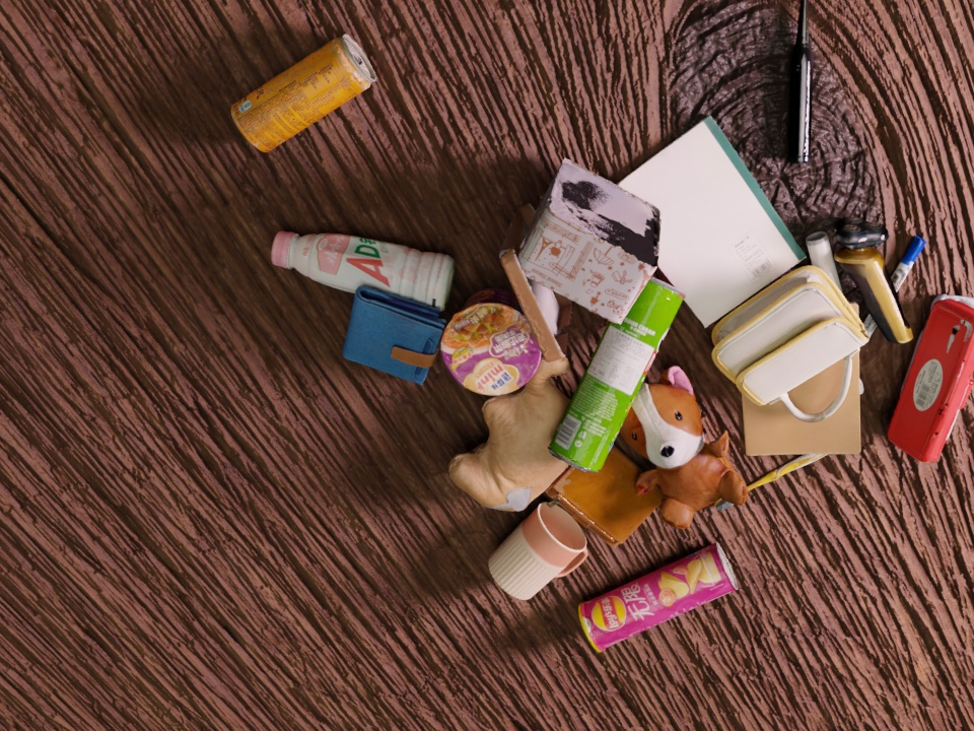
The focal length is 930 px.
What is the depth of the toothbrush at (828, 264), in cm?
113.8
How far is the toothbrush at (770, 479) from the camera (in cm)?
122.9
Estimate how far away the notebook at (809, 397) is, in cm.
116.3
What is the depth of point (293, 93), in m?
0.945
